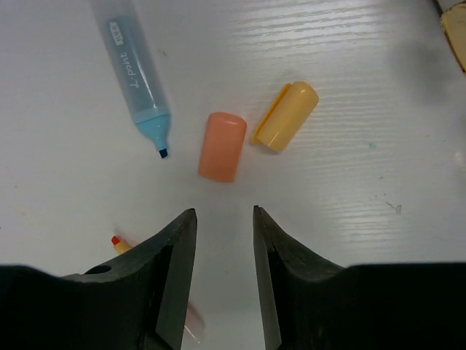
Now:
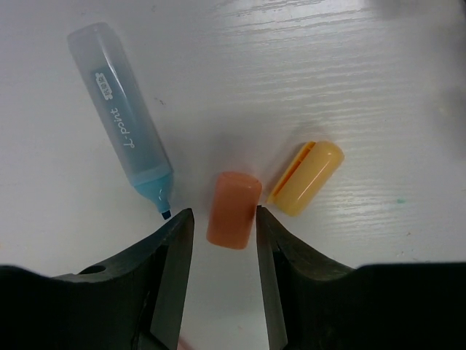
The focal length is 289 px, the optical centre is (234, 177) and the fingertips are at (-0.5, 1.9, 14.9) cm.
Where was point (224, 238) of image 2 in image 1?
[214, 172]
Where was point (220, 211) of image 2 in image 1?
[210, 149]
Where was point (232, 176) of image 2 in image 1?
[221, 117]
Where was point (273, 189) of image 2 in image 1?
[256, 127]
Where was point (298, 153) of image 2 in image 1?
[278, 94]
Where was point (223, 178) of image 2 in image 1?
[214, 118]
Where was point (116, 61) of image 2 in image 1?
[128, 13]
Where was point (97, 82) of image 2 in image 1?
[110, 30]
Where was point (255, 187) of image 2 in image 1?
[241, 126]
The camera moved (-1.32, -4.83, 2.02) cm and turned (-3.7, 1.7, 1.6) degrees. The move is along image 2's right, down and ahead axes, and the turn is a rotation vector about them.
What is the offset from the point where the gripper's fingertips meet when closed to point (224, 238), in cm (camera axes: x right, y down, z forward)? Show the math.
Match in image 1: (214, 172)
Lens distortion: small
With the camera's turn undone = (214, 172) rotated by (3.7, -1.7, -1.6) degrees = (205, 154)
Disparity in y = 154 - 238 = -84 px
Pixels from centre = 154 - 177 = -23 px
Depth = (focal length · move down - pixels from centre · move ahead) / disparity = (289 · (-4.83) - (-23) · 2.02) / (-84) = (-1395.87 - (-46.46)) / (-84) = -1349.41 / (-84) = 16.1 cm
Right of the camera = (x - centre x) · depth / focal length = (224 - 234) · 16.1 / 289 = -0.6 cm
Down from the camera = (y - centre y) · depth / focal length = (238 - 177) · 16.1 / 289 = 3.4 cm
From the fingertips = (right, down, depth) - fingertips = (-0.6, 3.4, 16.1) - (-0.5, 1.9, 14.9) = (-0.1, 1.5, 1.2) cm
Would closing now pinch that exact spot? no
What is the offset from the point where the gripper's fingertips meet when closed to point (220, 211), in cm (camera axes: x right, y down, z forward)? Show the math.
Match in image 1: (210, 149)
Lens distortion: small
With the camera's turn undone = (210, 149) rotated by (3.7, -1.7, -1.6) degrees = (200, 131)
Disparity in y = 131 - 211 = -80 px
Pixels from centre = 131 - 177 = -46 px
Depth = (focal length · move down - pixels from centre · move ahead) / disparity = (289 · (-4.83) - (-46) · 2.02) / (-80) = (-1395.87 - (-92.92)) / (-80) = -1302.95 / (-80) = 16.3 cm
Right of the camera = (x - centre x) · depth / focal length = (220 - 234) · 16.3 / 289 = -0.8 cm
Down from the camera = (y - centre y) · depth / focal length = (211 - 177) · 16.3 / 289 = 1.9 cm
From the fingertips = (right, down, depth) - fingertips = (-0.8, 1.9, 16.3) - (-0.5, 1.9, 14.9) = (-0.3, 0.0, 1.4) cm
Would closing now pinch that exact spot? maybe
